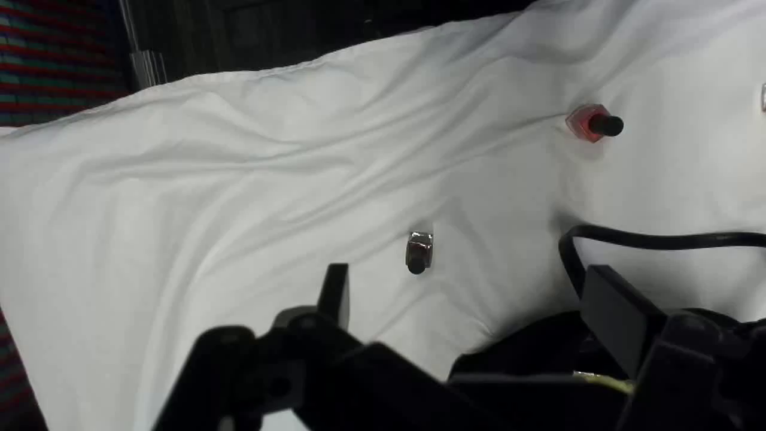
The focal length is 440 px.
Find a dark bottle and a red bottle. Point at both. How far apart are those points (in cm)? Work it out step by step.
Dark bottle: pixel (420, 249), depth ≈ 48.5 cm
Red bottle: pixel (584, 123), depth ≈ 41.8 cm
Gap across the image ≈ 19.6 cm
Depth gap = 48.5 - 41.8 = 6.7 cm
Straight-line distance = √(gap across the image² + depth gap²) = √(19.6² + 6.7²) = 20.7 cm
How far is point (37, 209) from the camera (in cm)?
56.1
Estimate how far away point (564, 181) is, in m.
0.460
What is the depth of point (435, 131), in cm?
46.5
